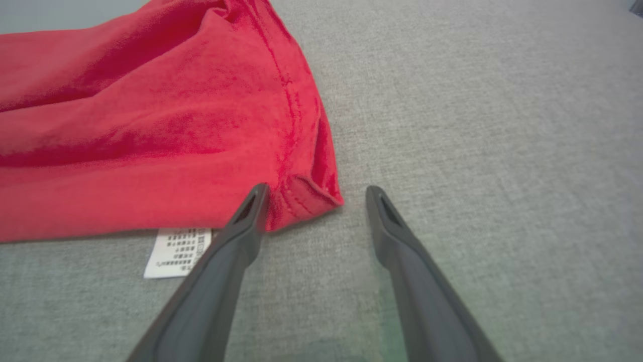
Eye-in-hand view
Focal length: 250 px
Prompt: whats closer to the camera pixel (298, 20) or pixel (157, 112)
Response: Pixel (157, 112).

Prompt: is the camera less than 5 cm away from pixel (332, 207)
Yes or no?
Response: No.

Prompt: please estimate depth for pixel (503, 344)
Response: ~7.8 cm.

